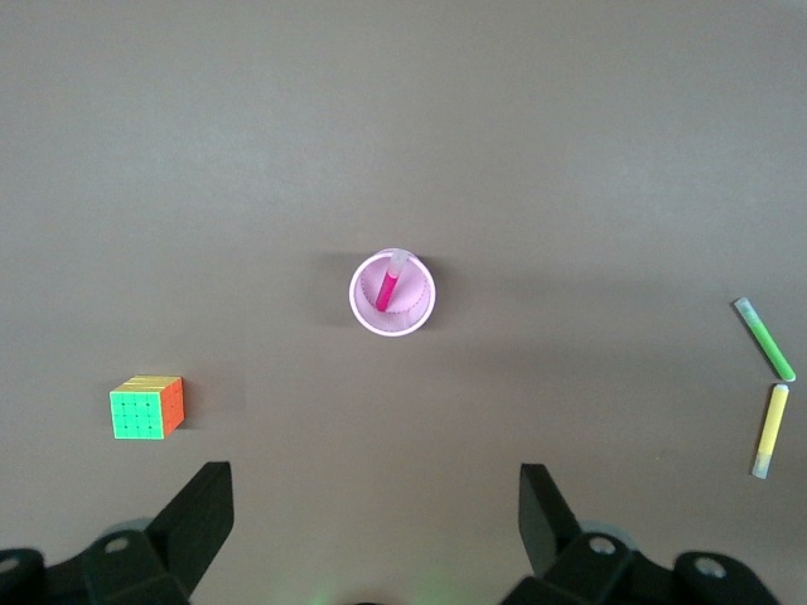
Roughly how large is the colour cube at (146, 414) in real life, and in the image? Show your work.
Physical size ≈ 7.8 cm
Edges: (146, 376), (146, 439)
Apparent size = 439 − 376 = 63 px
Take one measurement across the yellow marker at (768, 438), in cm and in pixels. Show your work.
Physical size ≈ 13.2 cm
Edges: (759, 476), (782, 384)
Apparent size = √((782 − 759)² + (476 − 384)²) = 95 px
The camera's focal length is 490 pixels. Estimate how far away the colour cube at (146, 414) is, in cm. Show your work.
Depth = focal length × physical size / apparent size = 490 × 7.8 / 63 = 60.7 cm
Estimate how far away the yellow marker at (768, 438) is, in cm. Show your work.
Depth = focal length × physical size / apparent size = 490 × 13.2 / 95 = 68.1 cm
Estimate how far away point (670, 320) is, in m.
0.625
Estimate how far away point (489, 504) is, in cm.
67.2
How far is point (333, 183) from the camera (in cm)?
58.7
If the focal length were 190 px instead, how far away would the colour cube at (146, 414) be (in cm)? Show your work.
Depth = focal length × physical size / apparent size = 190 × 7.8 / 63 = 23.5 cm
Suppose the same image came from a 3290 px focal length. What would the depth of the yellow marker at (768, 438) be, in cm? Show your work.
Depth = focal length × physical size / apparent size = 3290 × 13.2 / 95 = 457.1 cm
